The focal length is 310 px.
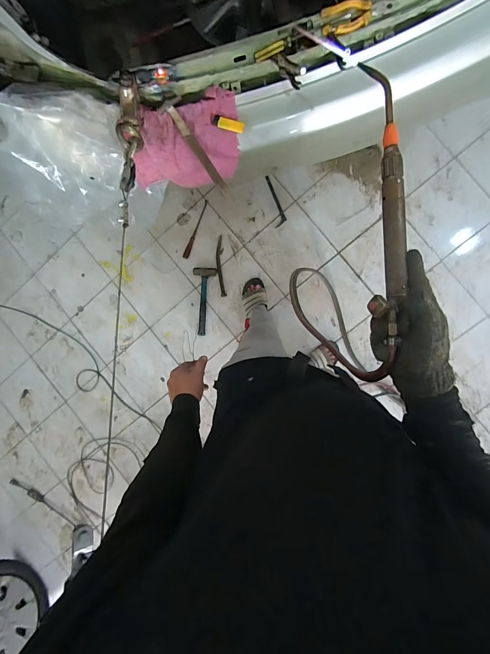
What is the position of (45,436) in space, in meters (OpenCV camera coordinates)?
(-1.098, 0.605, 1.701)

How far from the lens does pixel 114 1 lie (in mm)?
994

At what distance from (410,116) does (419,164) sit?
0.672 feet

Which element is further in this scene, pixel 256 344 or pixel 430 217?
pixel 430 217

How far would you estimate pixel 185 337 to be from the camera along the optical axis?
155.1 cm

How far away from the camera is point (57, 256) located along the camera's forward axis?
1.652 m

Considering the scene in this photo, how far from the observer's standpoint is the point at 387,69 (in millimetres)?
794

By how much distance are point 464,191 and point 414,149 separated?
296 mm

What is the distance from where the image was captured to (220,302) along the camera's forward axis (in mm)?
1512

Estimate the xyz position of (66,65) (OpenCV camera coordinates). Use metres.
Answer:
(-0.433, -0.632, 0.748)

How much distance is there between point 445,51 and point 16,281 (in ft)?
6.643

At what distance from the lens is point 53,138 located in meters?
0.813

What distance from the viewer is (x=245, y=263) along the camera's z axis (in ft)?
4.858

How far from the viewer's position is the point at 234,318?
1504 millimetres

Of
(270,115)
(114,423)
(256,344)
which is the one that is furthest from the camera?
(114,423)

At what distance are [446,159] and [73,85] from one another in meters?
1.517

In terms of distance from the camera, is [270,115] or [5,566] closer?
[270,115]

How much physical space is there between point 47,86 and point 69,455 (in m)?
1.664

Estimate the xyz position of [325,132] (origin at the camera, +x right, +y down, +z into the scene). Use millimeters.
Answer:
(347, -845, 1340)

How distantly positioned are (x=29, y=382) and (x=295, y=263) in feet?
5.128

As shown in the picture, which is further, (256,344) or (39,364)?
(39,364)

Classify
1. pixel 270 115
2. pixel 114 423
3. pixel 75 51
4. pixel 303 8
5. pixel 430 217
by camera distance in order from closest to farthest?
pixel 270 115
pixel 303 8
pixel 75 51
pixel 430 217
pixel 114 423

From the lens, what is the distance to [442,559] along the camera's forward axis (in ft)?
1.024
